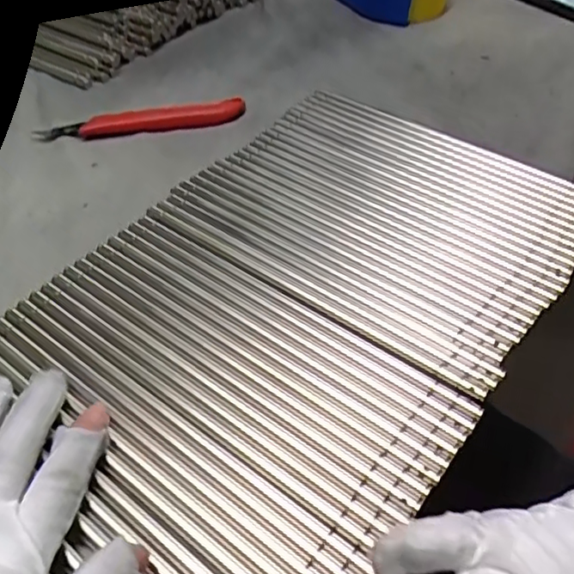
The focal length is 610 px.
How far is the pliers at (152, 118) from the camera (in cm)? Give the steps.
Edge pixels: (31, 135), (246, 107)
Actual size across the view ≈ 16.2 cm
Size in the image = sqrt((246 - 31)^2 + (135 - 107)^2) = 217 px
Distance from the camera = focal length * actual size / size in the image = 610 * 16.2 / 217 = 45.5 cm
